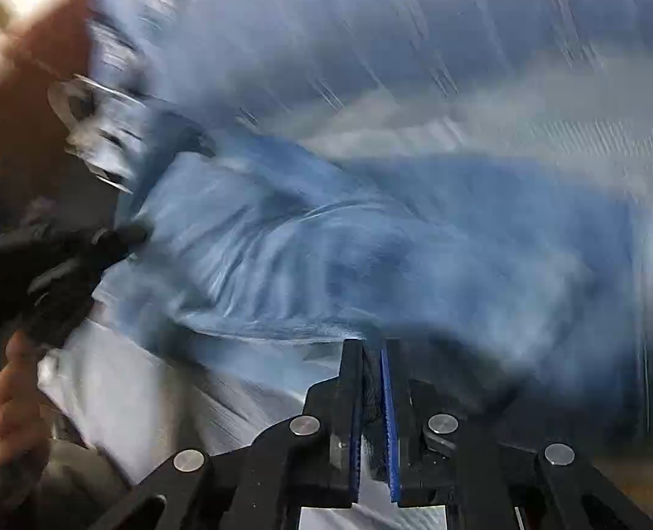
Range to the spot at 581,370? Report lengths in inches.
Its depth is about 4.9 inches.
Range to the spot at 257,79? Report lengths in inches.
Its depth is about 17.4 inches.
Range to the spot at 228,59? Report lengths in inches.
Its depth is about 17.5 inches.
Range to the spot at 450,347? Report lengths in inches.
Its depth is about 6.4 inches.
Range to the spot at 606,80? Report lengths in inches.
Its depth is about 8.7 inches.
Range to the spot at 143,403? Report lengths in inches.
Its depth is about 11.4 inches.
